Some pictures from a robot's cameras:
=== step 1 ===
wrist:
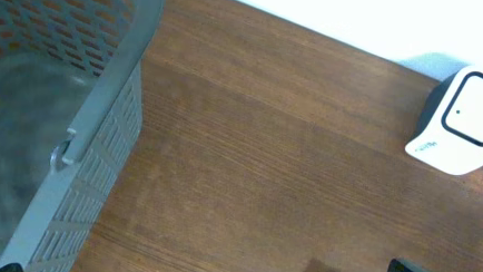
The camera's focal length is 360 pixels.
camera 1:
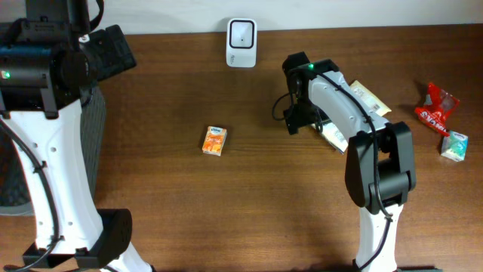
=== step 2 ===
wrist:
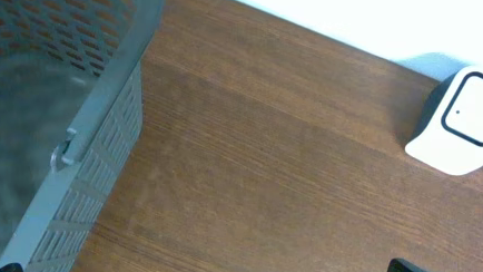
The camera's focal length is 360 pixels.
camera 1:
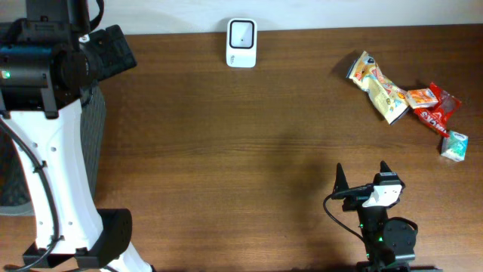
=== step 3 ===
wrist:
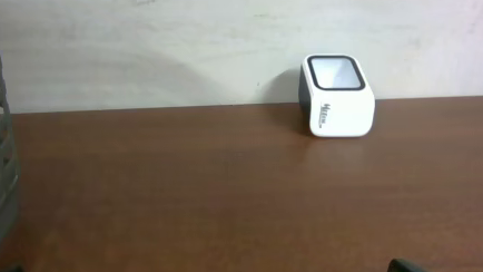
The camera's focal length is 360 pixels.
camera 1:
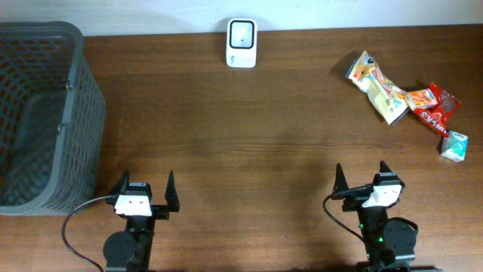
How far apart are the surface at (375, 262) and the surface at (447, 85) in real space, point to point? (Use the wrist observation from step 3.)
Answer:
About 48.9 cm
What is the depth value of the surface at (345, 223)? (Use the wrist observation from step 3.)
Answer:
About 37.7 cm
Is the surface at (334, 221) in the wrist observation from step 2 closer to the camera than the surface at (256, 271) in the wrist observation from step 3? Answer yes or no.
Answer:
No
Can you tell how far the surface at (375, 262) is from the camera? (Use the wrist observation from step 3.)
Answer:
About 33.1 cm
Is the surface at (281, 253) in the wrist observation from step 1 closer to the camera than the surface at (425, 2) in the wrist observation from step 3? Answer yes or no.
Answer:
Yes
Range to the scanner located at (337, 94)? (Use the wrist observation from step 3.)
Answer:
About 52.1 cm
